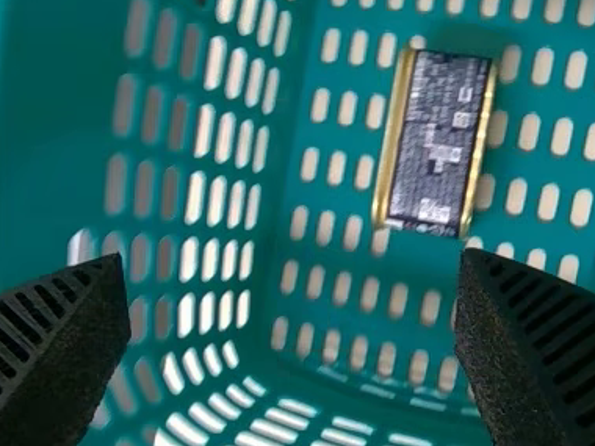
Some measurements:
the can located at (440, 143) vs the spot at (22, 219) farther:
The can located at (440, 143).
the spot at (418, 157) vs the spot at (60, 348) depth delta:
0.213m.
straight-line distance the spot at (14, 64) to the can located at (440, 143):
0.198m.
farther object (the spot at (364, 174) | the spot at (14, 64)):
The spot at (364, 174).
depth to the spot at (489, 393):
0.113m.
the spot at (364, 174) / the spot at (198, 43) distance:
0.133m.
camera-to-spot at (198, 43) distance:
0.300m.
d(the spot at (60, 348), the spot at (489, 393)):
0.078m.
